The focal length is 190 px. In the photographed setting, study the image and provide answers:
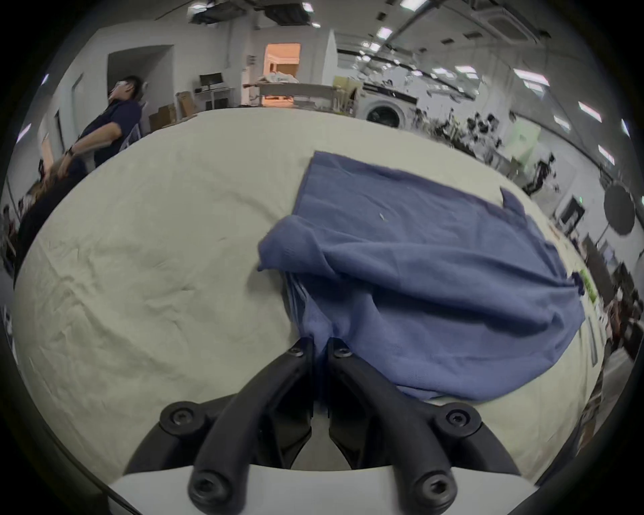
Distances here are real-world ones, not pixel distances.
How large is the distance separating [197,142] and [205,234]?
0.31 meters

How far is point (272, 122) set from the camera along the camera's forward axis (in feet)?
1.40

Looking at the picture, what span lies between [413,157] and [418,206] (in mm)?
253

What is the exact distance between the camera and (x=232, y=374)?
8.3 centimetres

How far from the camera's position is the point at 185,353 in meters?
0.08

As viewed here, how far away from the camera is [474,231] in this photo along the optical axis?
208 mm

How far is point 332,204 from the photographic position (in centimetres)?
18.3

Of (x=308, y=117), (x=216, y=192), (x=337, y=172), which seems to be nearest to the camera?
(x=216, y=192)

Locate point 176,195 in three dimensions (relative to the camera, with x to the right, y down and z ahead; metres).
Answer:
(-0.165, -0.070, 0.167)

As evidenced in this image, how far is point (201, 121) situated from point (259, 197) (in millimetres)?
597

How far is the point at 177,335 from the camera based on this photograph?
0.09 metres

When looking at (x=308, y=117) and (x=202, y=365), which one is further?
(x=308, y=117)

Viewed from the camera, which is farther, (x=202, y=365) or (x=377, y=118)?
(x=377, y=118)

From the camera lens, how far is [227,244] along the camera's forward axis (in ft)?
0.45

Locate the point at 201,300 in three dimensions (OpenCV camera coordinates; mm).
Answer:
(-78, 28, 104)

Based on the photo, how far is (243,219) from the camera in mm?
156

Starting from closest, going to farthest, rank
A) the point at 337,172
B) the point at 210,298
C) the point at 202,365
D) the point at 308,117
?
the point at 202,365 → the point at 210,298 → the point at 337,172 → the point at 308,117

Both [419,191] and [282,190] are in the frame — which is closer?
[282,190]

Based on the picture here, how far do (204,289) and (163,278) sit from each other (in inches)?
1.53

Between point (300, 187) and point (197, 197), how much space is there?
0.11m

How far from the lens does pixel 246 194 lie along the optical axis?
0.18 m

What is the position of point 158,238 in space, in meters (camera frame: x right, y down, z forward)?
(-0.146, -0.017, 0.128)

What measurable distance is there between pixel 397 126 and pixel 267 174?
2.07 meters
